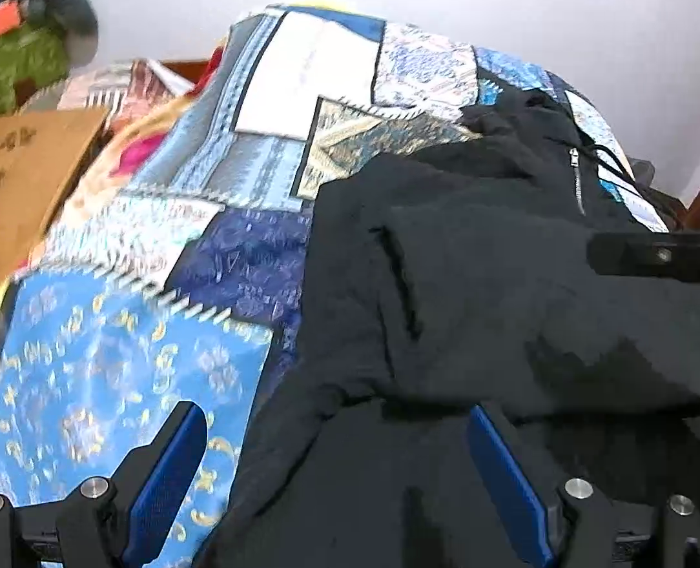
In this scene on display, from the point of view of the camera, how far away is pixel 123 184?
1.251 feet

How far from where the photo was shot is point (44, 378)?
0.18 meters

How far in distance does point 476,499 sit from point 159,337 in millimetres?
199

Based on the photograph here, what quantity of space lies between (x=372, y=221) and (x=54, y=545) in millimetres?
291

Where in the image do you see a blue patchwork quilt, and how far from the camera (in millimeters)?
(130,365), 204 millimeters

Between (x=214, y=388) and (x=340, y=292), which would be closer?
(x=214, y=388)

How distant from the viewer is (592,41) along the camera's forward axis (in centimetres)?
114.9

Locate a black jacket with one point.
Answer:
[498, 288]

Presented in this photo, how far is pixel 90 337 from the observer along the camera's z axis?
199mm

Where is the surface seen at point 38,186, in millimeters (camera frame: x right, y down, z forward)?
(-434, -145, 419)

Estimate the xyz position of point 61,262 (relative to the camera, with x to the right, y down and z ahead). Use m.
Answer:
(-0.202, -0.018, 0.225)

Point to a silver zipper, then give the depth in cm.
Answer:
(578,185), 37.2 cm

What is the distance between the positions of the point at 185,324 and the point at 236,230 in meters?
0.10

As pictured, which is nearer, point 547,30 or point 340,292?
point 340,292

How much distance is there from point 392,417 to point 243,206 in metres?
0.24

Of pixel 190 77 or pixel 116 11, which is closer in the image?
pixel 190 77

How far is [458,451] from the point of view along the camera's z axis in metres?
0.18

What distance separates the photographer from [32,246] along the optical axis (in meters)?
0.36

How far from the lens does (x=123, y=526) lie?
0.188 feet

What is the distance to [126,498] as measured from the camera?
0.06 m
